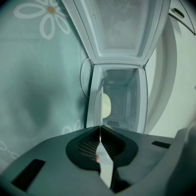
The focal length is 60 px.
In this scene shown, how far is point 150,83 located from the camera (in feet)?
1.65

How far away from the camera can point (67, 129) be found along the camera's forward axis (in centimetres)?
14.8

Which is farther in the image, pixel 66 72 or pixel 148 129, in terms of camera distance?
pixel 148 129

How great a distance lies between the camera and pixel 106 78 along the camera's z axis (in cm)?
39.2

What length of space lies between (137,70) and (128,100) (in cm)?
25.4

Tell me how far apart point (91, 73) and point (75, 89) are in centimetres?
14.7

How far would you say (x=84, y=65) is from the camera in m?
0.21

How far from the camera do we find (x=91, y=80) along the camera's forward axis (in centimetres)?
28.6

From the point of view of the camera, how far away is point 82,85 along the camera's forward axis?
0.21 meters

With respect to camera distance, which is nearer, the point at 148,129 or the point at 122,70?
the point at 122,70

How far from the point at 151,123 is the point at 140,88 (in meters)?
0.83

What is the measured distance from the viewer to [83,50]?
184 millimetres

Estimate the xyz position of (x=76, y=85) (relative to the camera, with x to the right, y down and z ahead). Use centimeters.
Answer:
(-7.1, -4.1, 18.2)

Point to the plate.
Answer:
(101, 105)

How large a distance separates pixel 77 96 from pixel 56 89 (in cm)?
8.4

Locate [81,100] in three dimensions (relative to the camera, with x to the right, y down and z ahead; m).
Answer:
(-0.064, 0.010, 0.222)

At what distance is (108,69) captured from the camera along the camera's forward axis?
0.27 meters

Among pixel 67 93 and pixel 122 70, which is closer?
pixel 67 93
